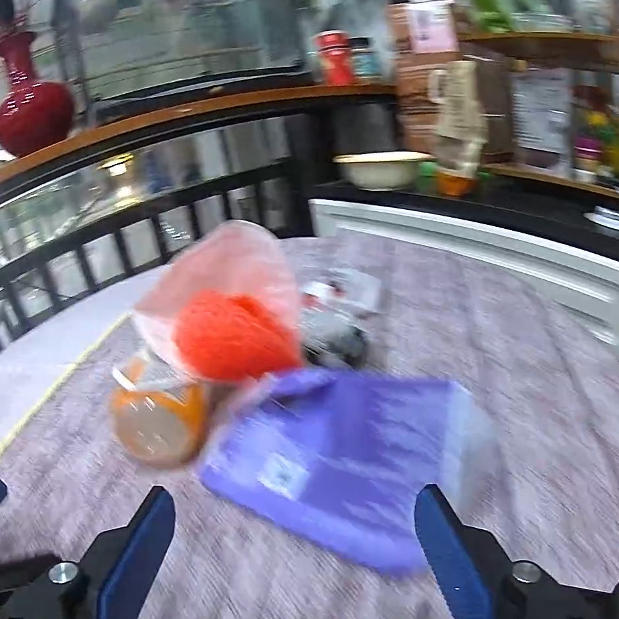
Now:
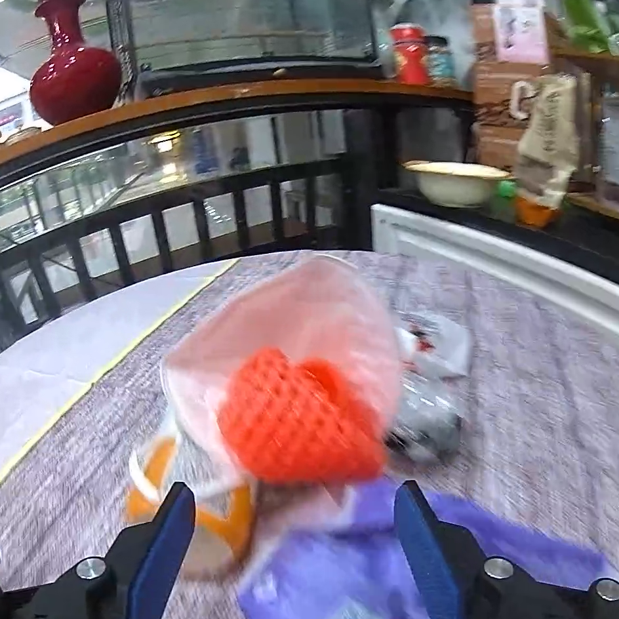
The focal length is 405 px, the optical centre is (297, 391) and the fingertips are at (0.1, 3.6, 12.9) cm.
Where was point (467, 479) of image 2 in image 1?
[372, 375]
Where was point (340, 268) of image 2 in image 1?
[253, 230]
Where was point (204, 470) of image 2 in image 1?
[166, 373]
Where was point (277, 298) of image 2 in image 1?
[209, 257]
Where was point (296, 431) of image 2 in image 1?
[231, 342]
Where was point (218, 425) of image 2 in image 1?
[175, 346]
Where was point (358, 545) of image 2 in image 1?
[283, 417]
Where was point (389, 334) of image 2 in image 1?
[287, 268]
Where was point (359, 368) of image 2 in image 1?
[271, 296]
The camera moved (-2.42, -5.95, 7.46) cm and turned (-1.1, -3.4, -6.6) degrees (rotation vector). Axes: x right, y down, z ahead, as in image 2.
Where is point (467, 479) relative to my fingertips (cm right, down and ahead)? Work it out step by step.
Match in image 1: (372, 375)
Lens distortion: too large to triangulate
Depth by eye ≈ 22.3 cm
Right of the camera ≈ 10.2 cm
Down from the camera ≈ 5.3 cm
From the fingertips = (right, down, depth) − fingertips = (10.2, 5.3, 22.3) − (0.1, 3.6, 12.9) = (10.1, 1.7, 9.4) cm
Would the fingertips close on that exact spot? no
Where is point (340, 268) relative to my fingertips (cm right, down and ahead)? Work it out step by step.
Match in image 1: (253, 230)
Lens distortion: too large to triangulate
Depth by eye ≈ 17.7 cm
Right of the camera ≈ 2.0 cm
Down from the camera ≈ -5.6 cm
From the fingertips = (right, down, depth) − fingertips = (2.0, -5.6, 17.7) − (0.1, 3.6, 12.9) = (1.9, -9.2, 4.8) cm
Would the fingertips close on that exact spot? no
